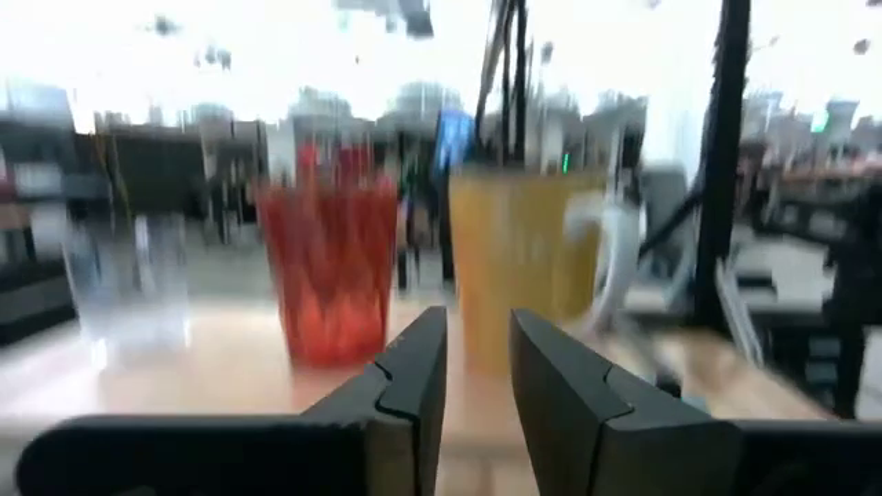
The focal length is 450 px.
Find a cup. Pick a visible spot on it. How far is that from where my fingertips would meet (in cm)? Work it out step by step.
Where the fingertips would meet: pixel (485, 329), depth ≈ 11.0 cm
Cup: pixel (328, 269), depth ≈ 26.0 cm
Ahead = object depth - fingertip depth = 26.0 - 11.0 = 15.0 cm
Right of the fingertips ≈ -7.7 cm
Down from the fingertips ≈ -0.9 cm
Total distance = √(ahead² + right² + down²) = √(15.0² + (-7.7)² + (-0.9)²) = 16.9 cm
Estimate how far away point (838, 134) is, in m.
3.916
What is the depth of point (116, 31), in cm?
410.0
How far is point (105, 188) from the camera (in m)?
3.893
